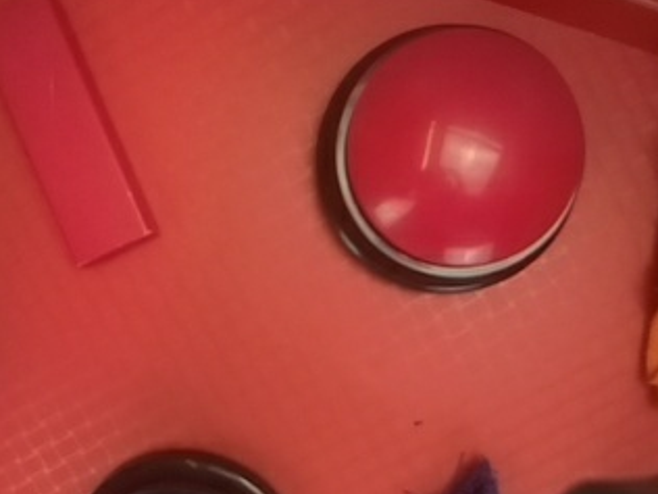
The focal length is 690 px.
Could you work out the distance between the surface at (x=448, y=238) and the surface at (x=465, y=219)? Tell me briefly.
Somewhere around 0.3in.
Could you work out the distance between the surface at (x=232, y=234) and the surface at (x=615, y=23)? Tell me briefly.
Somewhere around 5.7in.
Could you work out the distance between the surface at (x=357, y=332) and the surface at (x=109, y=188)? Tell me briefly.
Somewhere around 3.8in.
